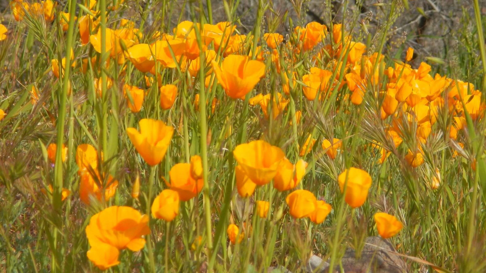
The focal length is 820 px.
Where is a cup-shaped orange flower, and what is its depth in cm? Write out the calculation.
Pixel: (118, 228)
Edge pixels: (86, 228), (148, 228)
Size in the image = 148 - 86 = 62 px
True size ~ 5.0 cm
Distance from the camera = focal length * true size / size in the image = 820 * 5.0 / 62 = 66.1 cm
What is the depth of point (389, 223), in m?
0.747
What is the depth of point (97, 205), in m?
0.669
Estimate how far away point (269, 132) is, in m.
0.664
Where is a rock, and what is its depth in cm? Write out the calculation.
Pixel: (373, 258)
Edge pixels: (341, 260), (401, 258)
Size in the image = sqrt((401 - 341)**2 + (260 - 258)**2) = 60 px
True size ~ 6.4 cm
Distance from the camera = focal length * true size / size in the image = 820 * 6.4 / 60 = 87.5 cm
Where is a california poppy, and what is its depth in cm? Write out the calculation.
Pixel: (238, 75)
Edge pixels: (216, 77), (264, 71)
Size in the image = sqrt((264 - 216)**2 + (77 - 71)**2) = 48 px
True size ~ 4.2 cm
Distance from the camera = focal length * true size / size in the image = 820 * 4.2 / 48 = 71.8 cm
